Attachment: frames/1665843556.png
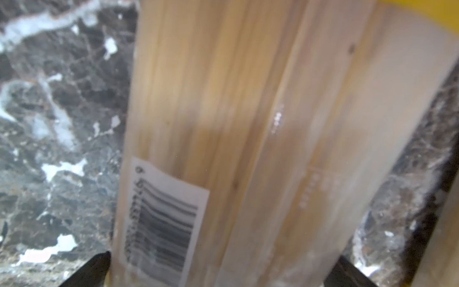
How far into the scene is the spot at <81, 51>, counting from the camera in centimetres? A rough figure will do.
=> 7
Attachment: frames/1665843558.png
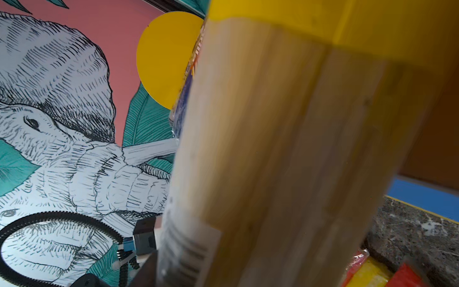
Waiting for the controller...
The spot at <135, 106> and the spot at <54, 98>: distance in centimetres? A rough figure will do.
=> 19
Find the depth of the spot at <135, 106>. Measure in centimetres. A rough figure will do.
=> 58
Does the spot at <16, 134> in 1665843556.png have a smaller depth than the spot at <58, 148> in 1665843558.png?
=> yes
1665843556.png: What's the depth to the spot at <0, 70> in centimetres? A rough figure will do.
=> 7
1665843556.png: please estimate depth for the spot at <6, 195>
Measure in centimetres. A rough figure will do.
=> 9
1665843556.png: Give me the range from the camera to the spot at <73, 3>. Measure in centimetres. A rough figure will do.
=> 6
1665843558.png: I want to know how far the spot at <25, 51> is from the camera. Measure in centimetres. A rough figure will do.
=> 46
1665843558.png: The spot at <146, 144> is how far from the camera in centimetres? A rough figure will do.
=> 61
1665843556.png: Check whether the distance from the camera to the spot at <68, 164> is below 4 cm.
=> no
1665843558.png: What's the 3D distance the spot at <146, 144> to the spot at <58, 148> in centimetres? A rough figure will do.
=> 21
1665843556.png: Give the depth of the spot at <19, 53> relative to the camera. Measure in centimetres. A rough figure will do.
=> 7
